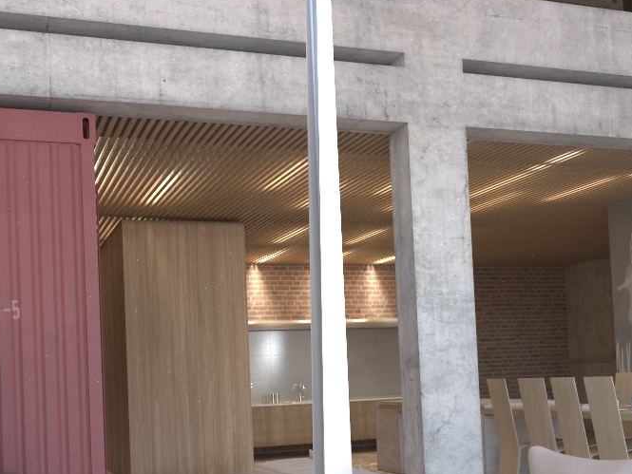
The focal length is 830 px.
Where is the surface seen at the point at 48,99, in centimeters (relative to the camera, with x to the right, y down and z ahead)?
(-183, -93, 582)

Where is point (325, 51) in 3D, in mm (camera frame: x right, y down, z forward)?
(23, -474, 2241)

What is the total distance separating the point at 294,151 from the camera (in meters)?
7.45

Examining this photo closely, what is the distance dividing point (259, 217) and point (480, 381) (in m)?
7.20

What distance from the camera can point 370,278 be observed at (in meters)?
15.2

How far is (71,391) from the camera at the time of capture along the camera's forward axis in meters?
5.58

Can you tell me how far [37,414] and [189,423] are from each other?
4246mm

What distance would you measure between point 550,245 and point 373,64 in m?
7.74

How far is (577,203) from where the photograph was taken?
10476 mm

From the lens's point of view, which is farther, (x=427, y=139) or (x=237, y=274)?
(x=237, y=274)

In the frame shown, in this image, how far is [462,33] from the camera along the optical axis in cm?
711

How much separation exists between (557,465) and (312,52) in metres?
1.59

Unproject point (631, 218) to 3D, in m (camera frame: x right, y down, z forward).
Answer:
(3.77, -0.20, 10.21)

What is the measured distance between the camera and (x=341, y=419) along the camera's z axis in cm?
209

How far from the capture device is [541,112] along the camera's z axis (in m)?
7.27

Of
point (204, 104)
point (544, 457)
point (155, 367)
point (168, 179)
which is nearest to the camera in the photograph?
point (544, 457)

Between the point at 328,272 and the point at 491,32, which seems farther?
the point at 491,32

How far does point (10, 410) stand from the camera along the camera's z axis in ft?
17.8

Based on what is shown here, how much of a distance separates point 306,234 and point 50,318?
6.30 meters

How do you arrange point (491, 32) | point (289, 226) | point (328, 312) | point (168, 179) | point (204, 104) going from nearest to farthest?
point (328, 312)
point (204, 104)
point (491, 32)
point (168, 179)
point (289, 226)

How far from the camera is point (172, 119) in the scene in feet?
20.9

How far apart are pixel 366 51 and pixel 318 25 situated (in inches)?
184

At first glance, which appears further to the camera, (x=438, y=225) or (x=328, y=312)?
(x=438, y=225)
